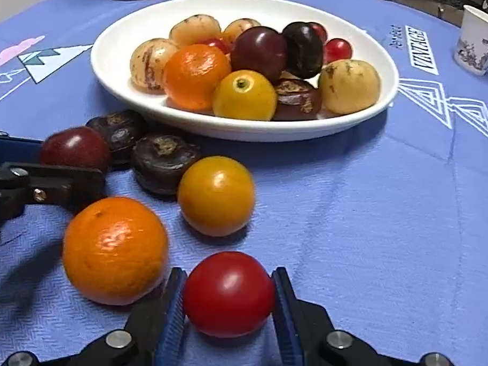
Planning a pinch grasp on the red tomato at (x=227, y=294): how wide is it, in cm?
Around 3.0 cm.

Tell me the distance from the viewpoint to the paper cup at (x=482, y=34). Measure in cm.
Around 28.7 cm.

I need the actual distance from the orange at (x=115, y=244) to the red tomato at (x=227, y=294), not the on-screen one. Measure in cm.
Around 4.6 cm.

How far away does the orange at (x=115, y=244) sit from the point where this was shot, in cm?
Around 11.6 cm.

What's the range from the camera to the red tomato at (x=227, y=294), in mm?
Around 100 mm.

